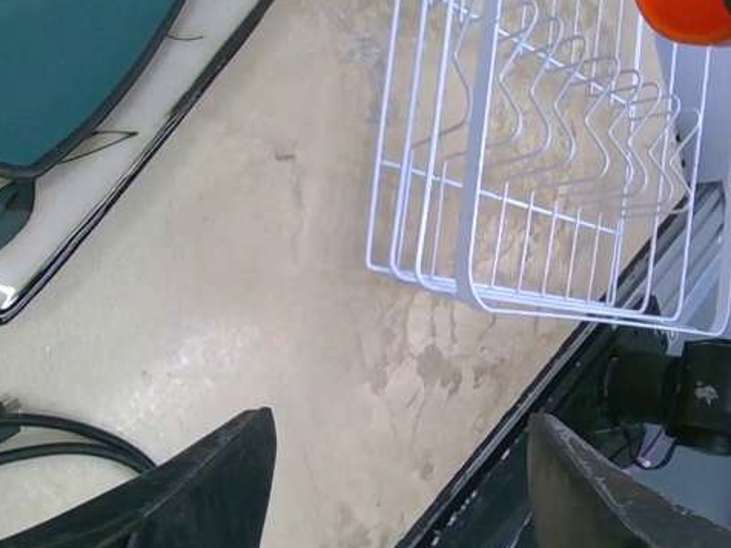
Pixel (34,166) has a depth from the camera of 24 cm.
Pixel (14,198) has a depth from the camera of 26 cm.
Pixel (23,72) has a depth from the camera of 25 cm.
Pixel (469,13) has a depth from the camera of 44 cm.
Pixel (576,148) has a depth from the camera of 55 cm.
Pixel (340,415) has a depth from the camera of 41 cm.
